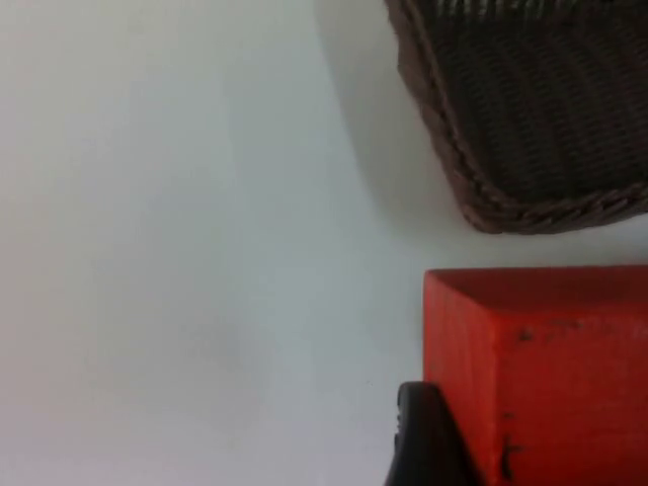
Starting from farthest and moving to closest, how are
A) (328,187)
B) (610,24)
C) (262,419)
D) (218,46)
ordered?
(610,24)
(218,46)
(328,187)
(262,419)

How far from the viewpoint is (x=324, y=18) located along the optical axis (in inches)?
16.48

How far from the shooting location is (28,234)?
0.337 metres

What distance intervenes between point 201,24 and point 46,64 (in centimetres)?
9.8

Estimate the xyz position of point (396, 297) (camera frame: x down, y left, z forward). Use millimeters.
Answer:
(24, -39, 352)

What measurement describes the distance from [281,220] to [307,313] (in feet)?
0.189

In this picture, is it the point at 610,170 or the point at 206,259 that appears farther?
the point at 610,170

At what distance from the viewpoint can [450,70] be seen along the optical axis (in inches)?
15.55

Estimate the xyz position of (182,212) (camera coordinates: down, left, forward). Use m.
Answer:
(-0.024, 0.083, 0.353)

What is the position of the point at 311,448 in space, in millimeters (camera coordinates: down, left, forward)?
(98, 9, 315)

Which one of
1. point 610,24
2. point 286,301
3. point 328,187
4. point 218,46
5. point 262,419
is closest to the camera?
point 262,419

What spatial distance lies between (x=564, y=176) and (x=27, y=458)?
1.078 ft

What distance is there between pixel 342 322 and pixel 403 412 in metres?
0.242

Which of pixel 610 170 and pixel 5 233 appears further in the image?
pixel 610 170

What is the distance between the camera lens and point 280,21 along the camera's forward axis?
1.354ft

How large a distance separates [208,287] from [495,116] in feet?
0.668

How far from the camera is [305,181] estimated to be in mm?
371

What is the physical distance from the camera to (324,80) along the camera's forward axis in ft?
1.313

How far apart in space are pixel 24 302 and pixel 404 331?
201 mm

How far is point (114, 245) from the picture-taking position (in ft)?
1.118

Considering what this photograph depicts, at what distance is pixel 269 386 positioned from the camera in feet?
1.062

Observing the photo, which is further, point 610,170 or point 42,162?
point 610,170

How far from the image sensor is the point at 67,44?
38.4 cm
